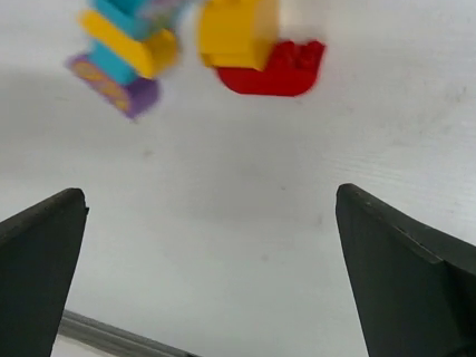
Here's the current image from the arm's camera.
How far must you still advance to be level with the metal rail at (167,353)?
Roughly 2.5 centimetres
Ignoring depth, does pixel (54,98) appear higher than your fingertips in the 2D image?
Yes
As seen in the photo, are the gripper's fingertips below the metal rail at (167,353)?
No
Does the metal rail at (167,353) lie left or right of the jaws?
Left
